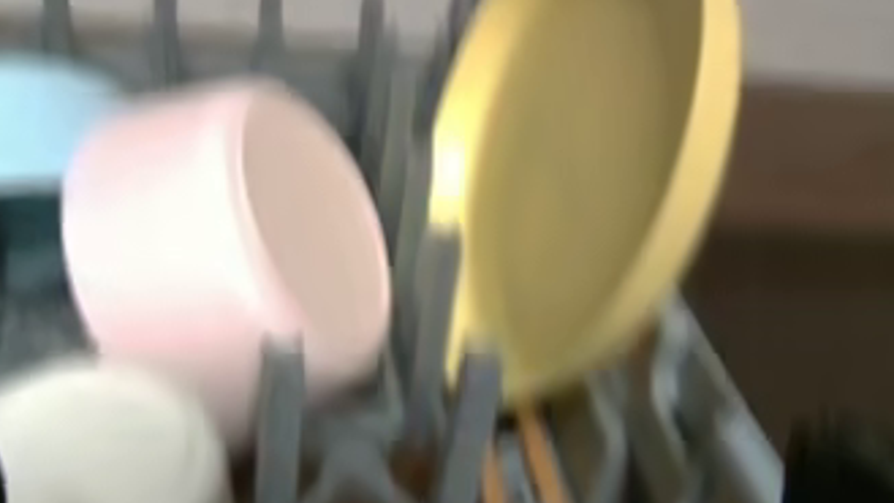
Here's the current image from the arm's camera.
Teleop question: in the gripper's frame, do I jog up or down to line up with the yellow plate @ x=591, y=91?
Go down.
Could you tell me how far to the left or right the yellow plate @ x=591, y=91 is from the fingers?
0.076 metres to the right, approximately.
